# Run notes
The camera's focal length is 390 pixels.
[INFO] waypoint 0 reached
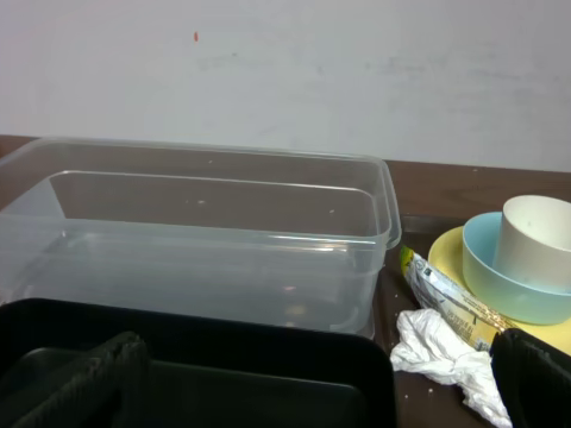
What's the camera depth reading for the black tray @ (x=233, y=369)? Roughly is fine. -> Approximately 28 centimetres
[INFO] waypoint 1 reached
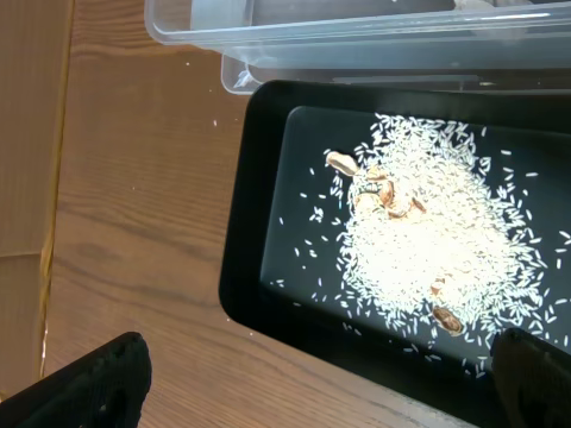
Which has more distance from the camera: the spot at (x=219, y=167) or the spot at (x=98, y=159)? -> The spot at (x=98, y=159)
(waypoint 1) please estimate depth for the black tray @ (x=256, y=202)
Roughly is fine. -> Approximately 32 centimetres
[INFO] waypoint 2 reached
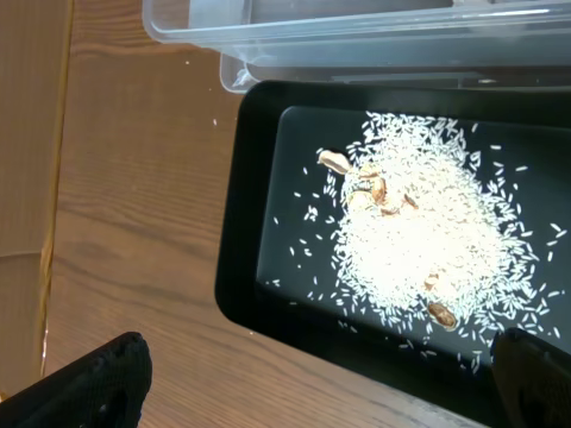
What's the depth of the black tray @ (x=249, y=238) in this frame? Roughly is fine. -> Approximately 33 centimetres
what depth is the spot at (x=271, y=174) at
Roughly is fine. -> Approximately 33 centimetres
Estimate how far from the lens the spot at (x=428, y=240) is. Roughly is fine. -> Approximately 26 centimetres
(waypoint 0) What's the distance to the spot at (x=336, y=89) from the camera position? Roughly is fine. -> Approximately 56 centimetres
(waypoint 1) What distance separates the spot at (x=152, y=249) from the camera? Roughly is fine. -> Approximately 42 centimetres
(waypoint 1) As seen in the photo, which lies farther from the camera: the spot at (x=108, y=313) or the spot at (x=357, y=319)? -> The spot at (x=108, y=313)
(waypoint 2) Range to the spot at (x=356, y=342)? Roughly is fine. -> Approximately 29 centimetres
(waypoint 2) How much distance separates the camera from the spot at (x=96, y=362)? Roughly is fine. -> Approximately 8 centimetres
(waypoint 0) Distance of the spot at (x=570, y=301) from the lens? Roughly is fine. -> Approximately 27 centimetres
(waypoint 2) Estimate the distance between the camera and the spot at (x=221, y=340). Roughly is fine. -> Approximately 37 centimetres
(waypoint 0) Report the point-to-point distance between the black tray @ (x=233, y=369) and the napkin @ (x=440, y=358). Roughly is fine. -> Approximately 14 centimetres
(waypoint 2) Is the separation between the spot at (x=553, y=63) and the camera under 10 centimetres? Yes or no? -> No
